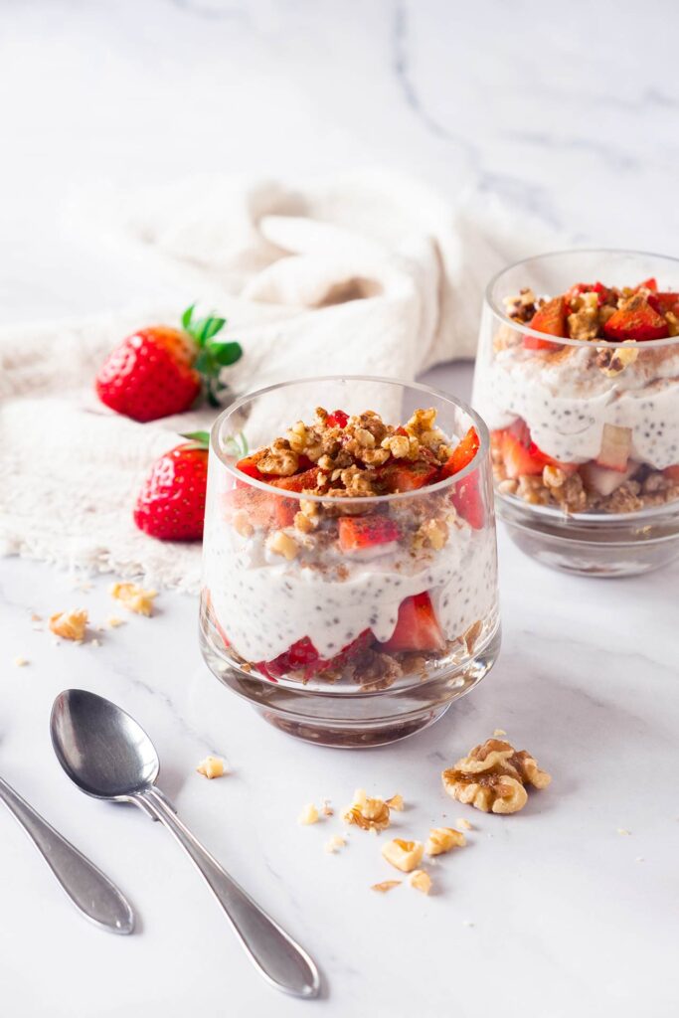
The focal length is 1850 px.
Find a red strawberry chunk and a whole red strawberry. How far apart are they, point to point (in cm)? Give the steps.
Red strawberry chunk: pixel (416, 627), depth ≈ 47.9 cm
Whole red strawberry: pixel (166, 369), depth ≈ 70.0 cm
Gap in the image plane ≈ 12.0 cm
Depth gap = 70.0 - 47.9 = 22.1 cm
Distance = √(gap in the image plane² + depth gap²) = √(12.0² + 22.1²) = 25.1 cm
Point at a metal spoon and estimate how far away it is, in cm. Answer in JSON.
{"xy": [132, 777], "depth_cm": 49.7}
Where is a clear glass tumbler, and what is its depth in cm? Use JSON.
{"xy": [347, 576], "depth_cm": 47.0}
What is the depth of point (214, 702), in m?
0.53
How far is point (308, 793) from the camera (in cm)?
49.7
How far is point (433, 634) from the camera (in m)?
0.48
